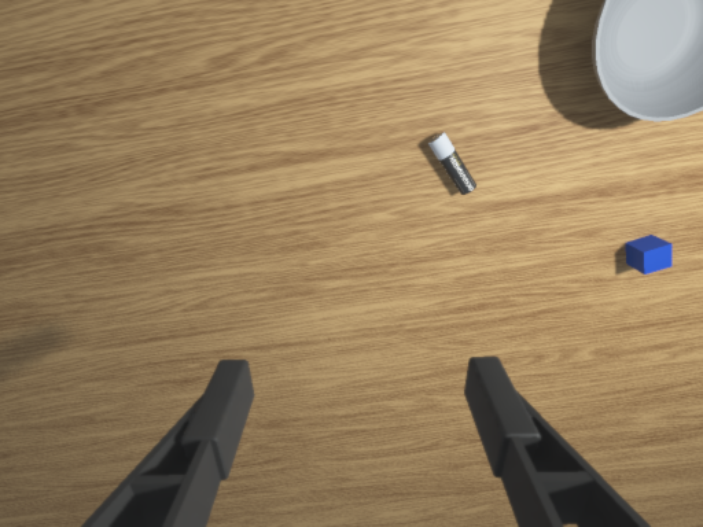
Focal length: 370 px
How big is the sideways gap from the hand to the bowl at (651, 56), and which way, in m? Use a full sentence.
The arm's lateral step to align the jaws with the bowl at (651, 56) is 0.272 m right.
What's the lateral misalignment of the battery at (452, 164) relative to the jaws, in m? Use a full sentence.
The off-center distance of the battery at (452, 164) from the gripper centerline is 0.096 m right.
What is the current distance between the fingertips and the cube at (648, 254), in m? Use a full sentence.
From the fingertips, the distance to the cube at (648, 254) comes to 0.415 m.
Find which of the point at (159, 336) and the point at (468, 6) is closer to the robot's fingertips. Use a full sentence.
Checking the point at (159, 336) against the point at (468, 6), the one nearer my gripper is the point at (468, 6).
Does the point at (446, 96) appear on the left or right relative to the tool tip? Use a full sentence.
Compared with the jaws, the point at (446, 96) is off to the right.
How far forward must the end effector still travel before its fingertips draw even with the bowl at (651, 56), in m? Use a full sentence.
The approach-axis offset between the TCP and the bowl at (651, 56) is 0.288 m.
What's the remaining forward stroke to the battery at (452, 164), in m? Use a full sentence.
Only counting the approach direction, the battery at (452, 164) is forward of the fingertip plane by 0.270 m.
